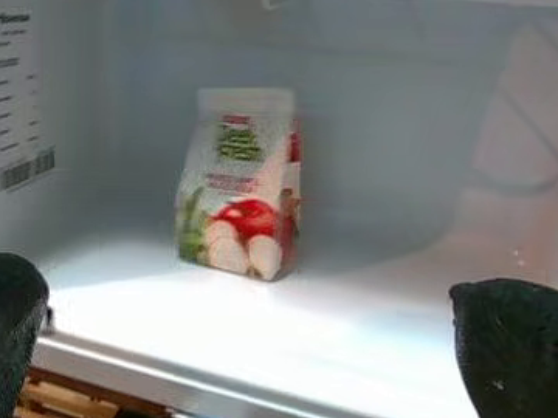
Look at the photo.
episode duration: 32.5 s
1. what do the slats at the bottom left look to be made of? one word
wood
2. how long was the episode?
32.5 s
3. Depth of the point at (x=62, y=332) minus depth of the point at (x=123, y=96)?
-0.131 meters.
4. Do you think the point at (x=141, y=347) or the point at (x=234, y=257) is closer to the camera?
The point at (x=141, y=347).
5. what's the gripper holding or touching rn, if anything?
It isn't holding anything, the jaws are open and empty.
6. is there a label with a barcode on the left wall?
yes, there is
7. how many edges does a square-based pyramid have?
8 edges
